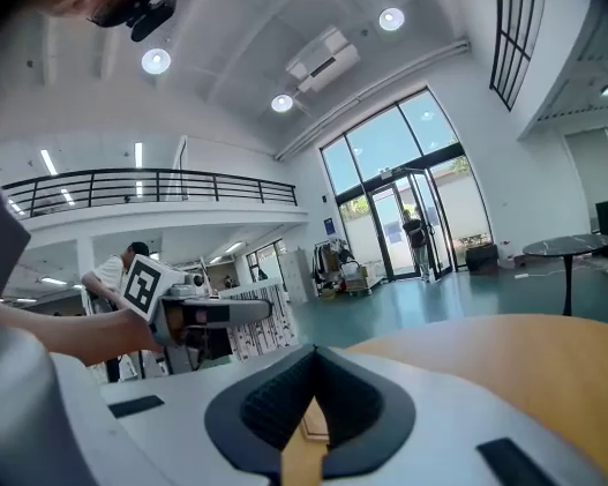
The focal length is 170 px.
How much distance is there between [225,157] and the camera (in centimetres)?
379.6

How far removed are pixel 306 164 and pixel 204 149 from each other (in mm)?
2545

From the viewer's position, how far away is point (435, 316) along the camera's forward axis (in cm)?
154.5

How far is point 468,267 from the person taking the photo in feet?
7.346

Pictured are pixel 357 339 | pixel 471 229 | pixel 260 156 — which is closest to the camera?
pixel 357 339

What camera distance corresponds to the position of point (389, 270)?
3623 millimetres

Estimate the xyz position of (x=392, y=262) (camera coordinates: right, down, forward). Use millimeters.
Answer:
(1974, 411, 3582)

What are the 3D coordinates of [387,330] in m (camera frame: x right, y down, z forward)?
(0.935, 0.983, 1.692)

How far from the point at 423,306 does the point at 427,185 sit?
242.9cm

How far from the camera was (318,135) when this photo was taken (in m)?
4.220

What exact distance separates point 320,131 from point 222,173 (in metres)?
2.523

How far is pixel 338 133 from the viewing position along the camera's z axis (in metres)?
4.027

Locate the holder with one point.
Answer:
(313,426)

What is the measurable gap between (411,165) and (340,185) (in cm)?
170.4

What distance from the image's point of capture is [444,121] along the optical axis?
2.484 meters

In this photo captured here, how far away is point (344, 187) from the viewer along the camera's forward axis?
4.185m

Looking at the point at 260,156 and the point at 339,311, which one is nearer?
the point at 339,311

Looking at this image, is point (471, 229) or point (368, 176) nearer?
point (471, 229)
